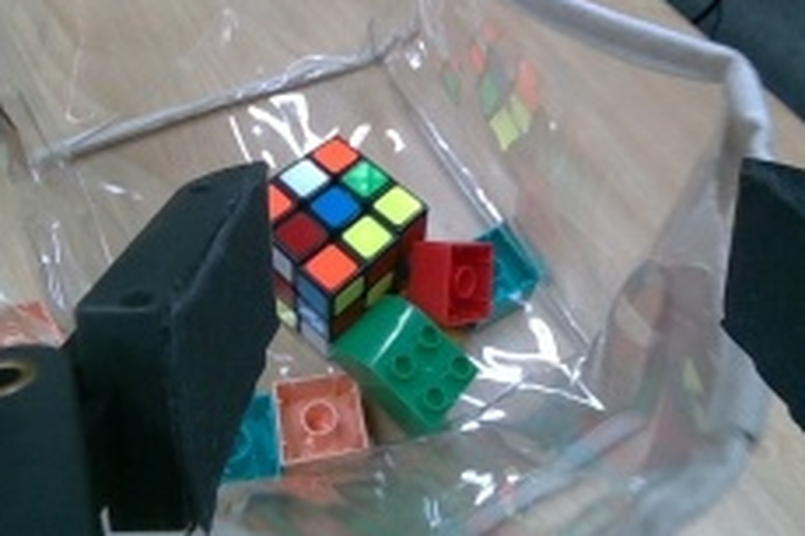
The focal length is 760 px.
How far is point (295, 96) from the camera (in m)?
0.412
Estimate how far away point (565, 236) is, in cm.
37.7
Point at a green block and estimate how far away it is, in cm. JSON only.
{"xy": [407, 366], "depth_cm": 28.2}
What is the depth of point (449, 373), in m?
0.287
